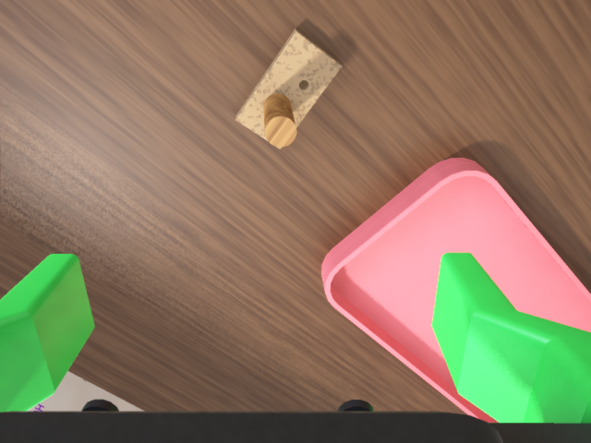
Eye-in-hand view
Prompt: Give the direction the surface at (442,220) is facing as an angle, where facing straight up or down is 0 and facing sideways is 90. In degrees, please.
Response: 0

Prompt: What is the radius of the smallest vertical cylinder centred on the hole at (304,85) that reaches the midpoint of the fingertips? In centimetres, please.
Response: 3

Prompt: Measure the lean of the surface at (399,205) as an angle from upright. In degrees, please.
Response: 0

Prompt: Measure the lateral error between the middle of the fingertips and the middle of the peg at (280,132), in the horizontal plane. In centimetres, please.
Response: 3

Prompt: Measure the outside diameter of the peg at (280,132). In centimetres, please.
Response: 2

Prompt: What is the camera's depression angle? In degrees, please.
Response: 60

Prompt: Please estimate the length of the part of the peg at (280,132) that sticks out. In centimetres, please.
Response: 5

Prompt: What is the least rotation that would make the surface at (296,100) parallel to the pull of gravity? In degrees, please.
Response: 90

